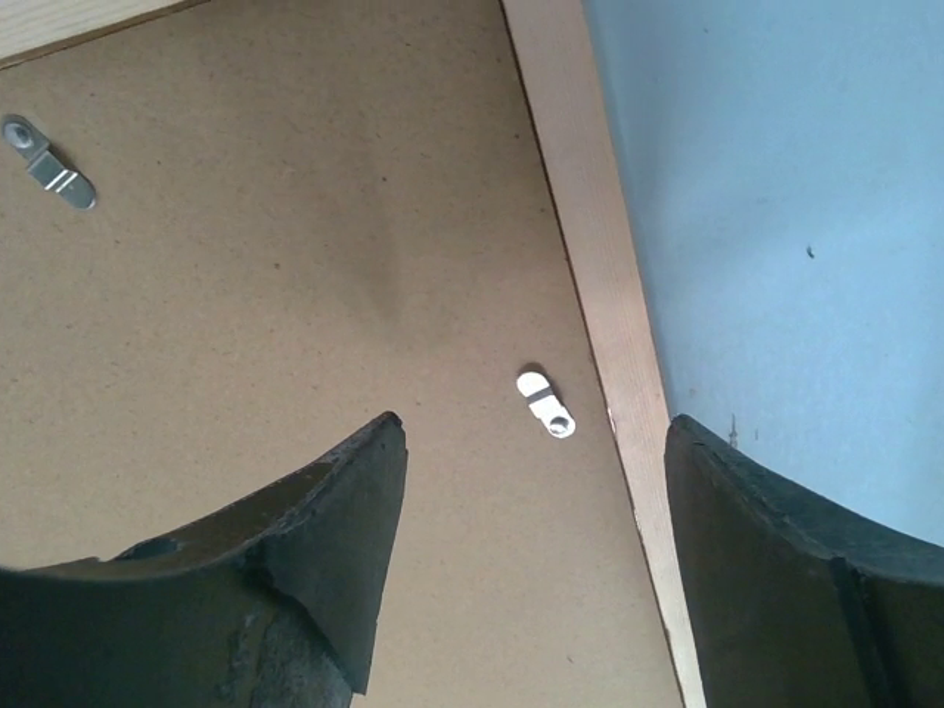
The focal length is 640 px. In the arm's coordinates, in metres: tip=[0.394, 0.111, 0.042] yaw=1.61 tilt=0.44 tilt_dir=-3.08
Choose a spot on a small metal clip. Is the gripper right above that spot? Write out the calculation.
Small metal clip: pixel (50, 173)
Spot straight below the gripper: (535, 373)
Offset right in the picture: about -0.112 m
Offset up in the picture: about 0.054 m
Picture right, in the arm's axes = (cos(yaw), sin(yaw)) = (cos(1.61), sin(1.61)) = (-0.039, 0.999)
Picture up, in the arm's axes = (-sin(yaw), cos(yaw)) = (-0.999, -0.039)
Move = offset right * picture right + offset up * picture up = -0.112 * (-0.039, 0.999) + 0.054 * (-0.999, -0.039) = (-0.050, -0.114) m
New position = tip + move = (0.394, 0.111) + (-0.050, -0.114) = (0.344, -0.003) m
Length of the move = sqrt((-0.050)^2 + (-0.114)^2) = 0.124 m
Lined up (within 0.02 m)? 0.124 >= 0.02, so no
